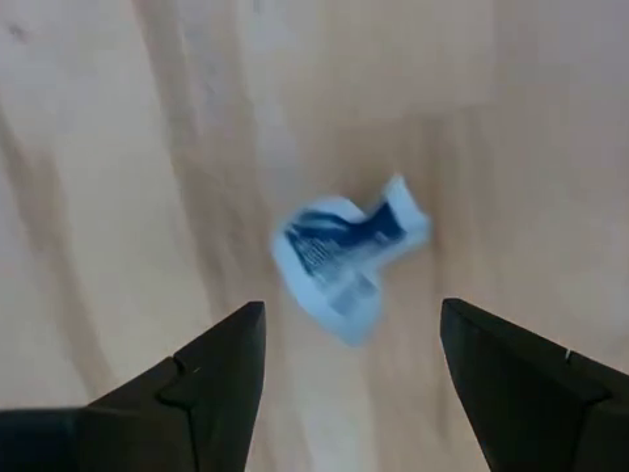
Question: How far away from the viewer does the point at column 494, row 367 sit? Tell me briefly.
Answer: Somewhere near 8.0 cm.

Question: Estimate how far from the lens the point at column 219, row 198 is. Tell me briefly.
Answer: Roughly 12.2 cm.

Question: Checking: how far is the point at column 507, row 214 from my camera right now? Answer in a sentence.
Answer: It's 12.6 cm away.

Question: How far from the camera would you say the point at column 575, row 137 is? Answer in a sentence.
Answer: I'd estimate 12.1 cm.

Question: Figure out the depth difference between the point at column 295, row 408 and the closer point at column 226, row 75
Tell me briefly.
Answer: Around 2.7 cm, I think.

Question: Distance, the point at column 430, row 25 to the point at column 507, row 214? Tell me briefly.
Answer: Roughly 5.8 cm in a straight line.

